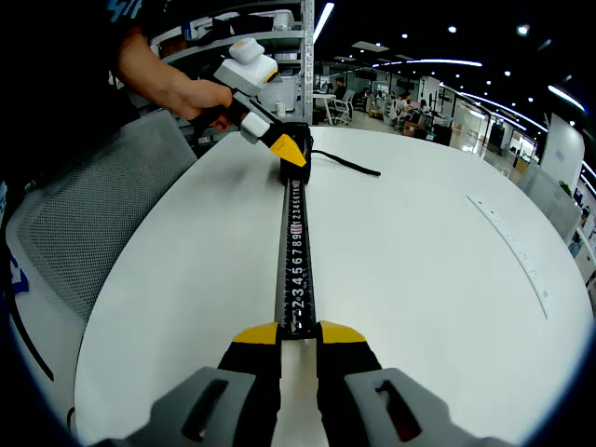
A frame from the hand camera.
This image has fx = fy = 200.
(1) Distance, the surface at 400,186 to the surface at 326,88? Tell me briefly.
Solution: The distance is about 498.7 cm.
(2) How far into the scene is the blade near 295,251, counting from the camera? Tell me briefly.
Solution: It's about 16.7 cm away.
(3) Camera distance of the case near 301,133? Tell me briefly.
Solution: Roughly 25.0 cm from the viewpoint.
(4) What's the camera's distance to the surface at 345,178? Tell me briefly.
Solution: It's 30.7 cm away.
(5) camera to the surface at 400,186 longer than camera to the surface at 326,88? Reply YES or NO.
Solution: NO
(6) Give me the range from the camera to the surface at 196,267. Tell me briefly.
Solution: I'd say 17.1 cm.
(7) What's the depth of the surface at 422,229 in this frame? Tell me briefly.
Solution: Around 21.5 cm.
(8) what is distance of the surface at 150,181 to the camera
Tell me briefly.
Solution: About 26.9 cm.
